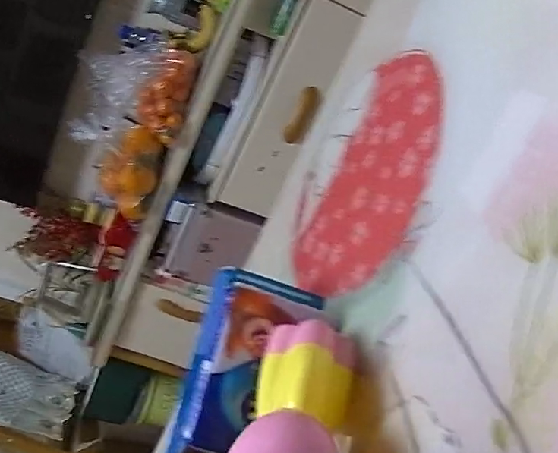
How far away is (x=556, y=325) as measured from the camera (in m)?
0.17

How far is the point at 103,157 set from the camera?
136.1 cm

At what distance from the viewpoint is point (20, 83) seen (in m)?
1.43

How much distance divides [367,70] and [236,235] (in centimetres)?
103.9

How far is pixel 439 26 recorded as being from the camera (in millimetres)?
308

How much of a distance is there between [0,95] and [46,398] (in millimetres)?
947

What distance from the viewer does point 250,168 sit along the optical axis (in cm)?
133.8

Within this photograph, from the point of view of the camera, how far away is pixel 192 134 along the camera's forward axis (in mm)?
1296

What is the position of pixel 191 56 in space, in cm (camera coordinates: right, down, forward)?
(-19.2, -40.2, 126.9)

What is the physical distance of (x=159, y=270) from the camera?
1448 mm

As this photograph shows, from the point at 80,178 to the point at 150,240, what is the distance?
394 mm

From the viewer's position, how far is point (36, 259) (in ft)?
5.50

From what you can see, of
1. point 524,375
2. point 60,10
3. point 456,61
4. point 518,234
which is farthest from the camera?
point 60,10

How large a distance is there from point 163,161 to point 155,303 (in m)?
0.41

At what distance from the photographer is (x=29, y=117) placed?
1476 mm

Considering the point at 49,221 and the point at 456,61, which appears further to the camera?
the point at 49,221

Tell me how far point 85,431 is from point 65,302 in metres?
0.45

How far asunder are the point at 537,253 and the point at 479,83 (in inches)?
4.06

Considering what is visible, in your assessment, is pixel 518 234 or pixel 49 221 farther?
pixel 49 221

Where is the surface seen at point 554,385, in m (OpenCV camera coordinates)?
(0.087, 0.045, 0.156)

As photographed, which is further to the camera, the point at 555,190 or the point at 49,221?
the point at 49,221

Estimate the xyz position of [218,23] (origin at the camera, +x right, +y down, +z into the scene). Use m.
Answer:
(-0.131, -0.487, 1.276)

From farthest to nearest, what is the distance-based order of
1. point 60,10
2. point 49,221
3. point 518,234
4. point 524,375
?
point 49,221 → point 60,10 → point 518,234 → point 524,375
